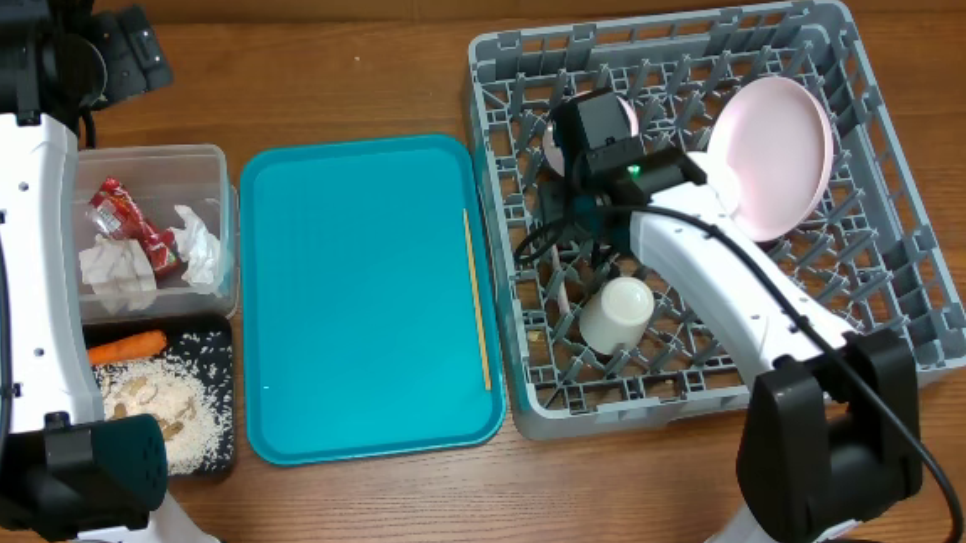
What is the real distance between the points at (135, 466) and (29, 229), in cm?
15.3
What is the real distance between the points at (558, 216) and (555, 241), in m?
0.026
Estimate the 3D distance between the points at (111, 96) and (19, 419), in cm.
30.4
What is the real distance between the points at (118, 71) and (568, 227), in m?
0.442
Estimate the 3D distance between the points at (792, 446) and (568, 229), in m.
0.377
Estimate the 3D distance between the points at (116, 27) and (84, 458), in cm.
36.0
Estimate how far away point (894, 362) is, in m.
0.447
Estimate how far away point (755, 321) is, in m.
0.486
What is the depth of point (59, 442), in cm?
40.9
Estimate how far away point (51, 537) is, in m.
0.492
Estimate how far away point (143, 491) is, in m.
0.473
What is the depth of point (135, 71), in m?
0.616
